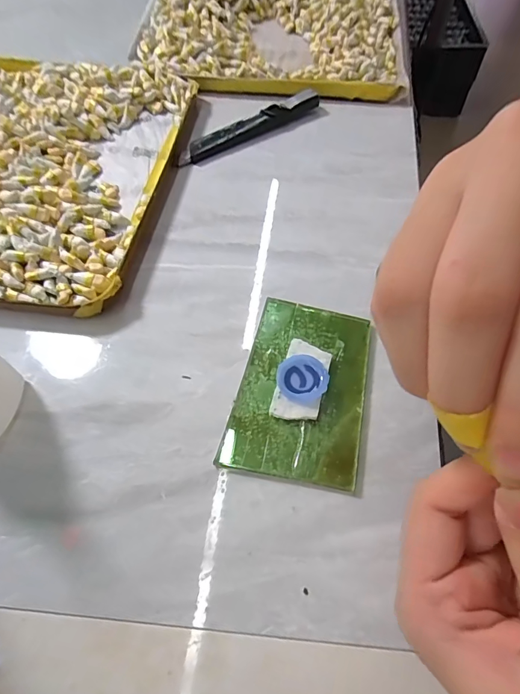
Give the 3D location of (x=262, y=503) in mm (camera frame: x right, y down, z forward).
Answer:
(1, 76, 179)

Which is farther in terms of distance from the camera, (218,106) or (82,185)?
(218,106)

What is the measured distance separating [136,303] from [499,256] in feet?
0.684

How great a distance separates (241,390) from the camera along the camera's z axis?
212mm

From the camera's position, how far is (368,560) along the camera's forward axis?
0.534ft

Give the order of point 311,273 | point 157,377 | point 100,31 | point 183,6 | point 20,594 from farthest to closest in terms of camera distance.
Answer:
point 100,31 → point 183,6 → point 311,273 → point 157,377 → point 20,594

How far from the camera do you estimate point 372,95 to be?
0.353 m

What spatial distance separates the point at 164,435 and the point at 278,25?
0.428 metres

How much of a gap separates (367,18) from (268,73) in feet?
0.391

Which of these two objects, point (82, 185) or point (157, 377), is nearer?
point (157, 377)

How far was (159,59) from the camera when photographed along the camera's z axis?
37.7 centimetres

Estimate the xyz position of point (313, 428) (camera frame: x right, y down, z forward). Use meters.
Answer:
(0.028, 0.043, 0.194)

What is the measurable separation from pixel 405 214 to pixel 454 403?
0.231 m

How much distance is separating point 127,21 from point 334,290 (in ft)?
3.067

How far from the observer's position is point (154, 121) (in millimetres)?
343

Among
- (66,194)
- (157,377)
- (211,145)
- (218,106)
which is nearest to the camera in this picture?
(157,377)

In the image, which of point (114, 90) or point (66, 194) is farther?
point (114, 90)

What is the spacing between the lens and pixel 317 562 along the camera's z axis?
16.4 centimetres

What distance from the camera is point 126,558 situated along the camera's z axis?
17.0 cm

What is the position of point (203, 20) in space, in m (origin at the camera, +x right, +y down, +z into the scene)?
(-0.048, -0.286, 0.392)

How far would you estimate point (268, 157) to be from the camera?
0.321 meters

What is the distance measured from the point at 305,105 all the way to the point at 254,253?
0.520 feet

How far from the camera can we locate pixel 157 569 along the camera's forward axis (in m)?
0.167
